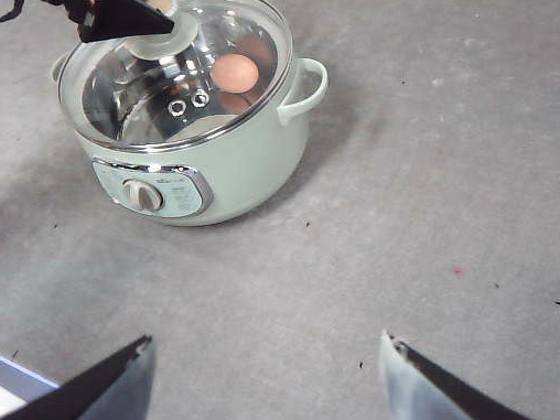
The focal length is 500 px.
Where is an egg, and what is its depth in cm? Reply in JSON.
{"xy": [236, 71], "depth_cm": 55.4}
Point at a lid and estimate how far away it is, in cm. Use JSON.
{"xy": [157, 88], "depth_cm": 55.8}
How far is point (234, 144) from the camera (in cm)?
45.0
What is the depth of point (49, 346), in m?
0.500
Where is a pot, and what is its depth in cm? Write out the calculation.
Location: (213, 165)
Endpoints: (94, 170), (293, 47)
Apparent size = sqrt((293 - 94)^2 + (170 - 47)^2) = 234 px
Actual size ≈ 22.6 cm
Depth = focal length * actual size / apparent size = 500 * 22.6 / 234 = 48.3 cm
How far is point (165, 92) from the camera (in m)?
0.564
